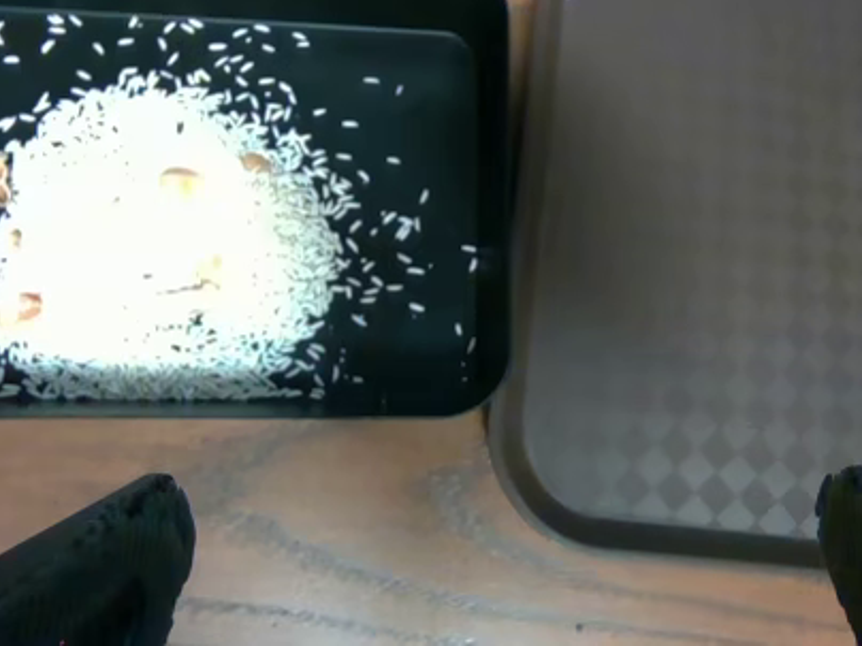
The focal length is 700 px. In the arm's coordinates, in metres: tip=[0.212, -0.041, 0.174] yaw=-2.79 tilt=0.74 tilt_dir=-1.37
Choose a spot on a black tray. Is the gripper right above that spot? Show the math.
Black tray: pixel (397, 15)
Spot straight below the gripper: (434, 477)
Error right in the picture ≈ -0.023 m
Error up in the picture ≈ 0.200 m
Picture right, in the arm's axes = (cos(yaw), sin(yaw)) = (cos(-2.79), sin(-2.79)) = (-0.939, -0.344)
Picture up, in the arm's axes = (-sin(yaw), cos(yaw)) = (0.344, -0.939)
Move = error right × picture right + error up × picture up = -0.023 × (-0.939, -0.344) + 0.200 × (0.344, -0.939) = (0.090, -0.180) m
Target = tip + move = (0.212, -0.041) + (0.090, -0.180) = (0.302, -0.221) m
Length of the move = √(0.090² + (-0.180)²) = 0.201 m
Lined up (within 0.02 m)? 0.201 ≥ 0.02, so no
